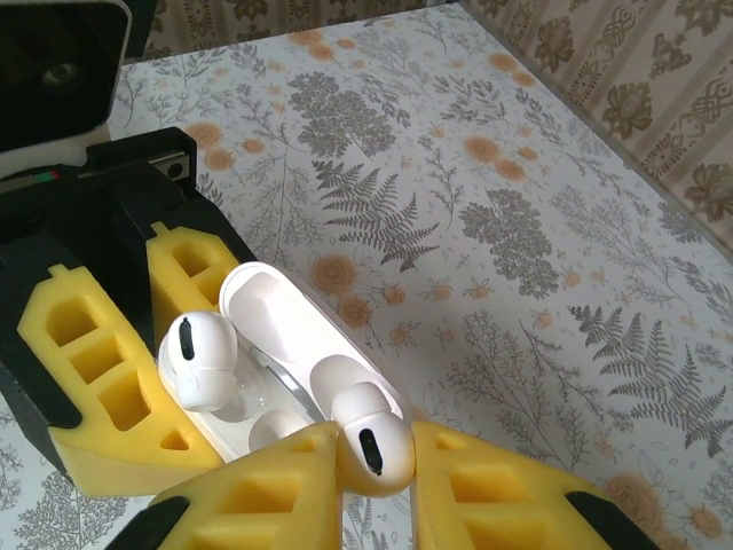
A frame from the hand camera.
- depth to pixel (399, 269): 41 centimetres
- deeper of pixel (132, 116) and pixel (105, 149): pixel (132, 116)
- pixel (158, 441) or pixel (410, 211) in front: pixel (158, 441)
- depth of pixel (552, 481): 7 centimetres
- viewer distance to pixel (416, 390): 35 centimetres
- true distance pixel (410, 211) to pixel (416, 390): 18 centimetres
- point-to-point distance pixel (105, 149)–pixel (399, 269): 29 centimetres
